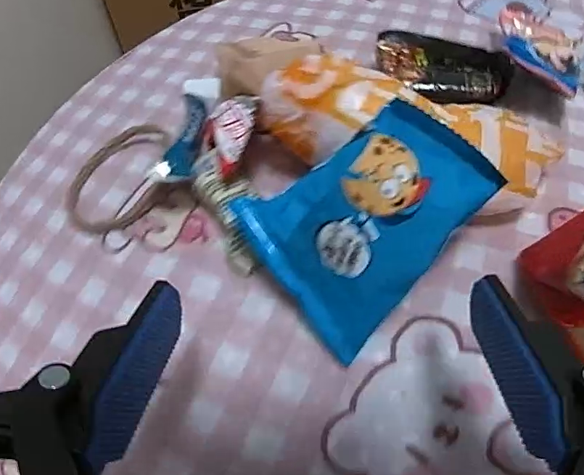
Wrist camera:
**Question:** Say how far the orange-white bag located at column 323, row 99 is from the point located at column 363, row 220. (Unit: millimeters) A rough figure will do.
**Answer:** 59

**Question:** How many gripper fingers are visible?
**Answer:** Two

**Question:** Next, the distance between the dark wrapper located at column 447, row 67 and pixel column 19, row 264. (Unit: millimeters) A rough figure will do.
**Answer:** 249

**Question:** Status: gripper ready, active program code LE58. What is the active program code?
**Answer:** The active program code is LE58.

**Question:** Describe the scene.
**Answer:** Several wrapped snacks and candies lie on a table with a pink and white checked cover printed with cartoon characters. A blue packet with a cartoon face is in the middle, in front of an orange and white package, and a tan ring lies to the left. Two dark gripper fingers reach in from the lower corners.

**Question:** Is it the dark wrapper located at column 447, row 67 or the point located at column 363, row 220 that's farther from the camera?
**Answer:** dark wrapper

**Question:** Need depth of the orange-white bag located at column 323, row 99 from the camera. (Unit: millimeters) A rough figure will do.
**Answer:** 169

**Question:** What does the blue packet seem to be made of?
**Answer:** Shiny plastic or foil film

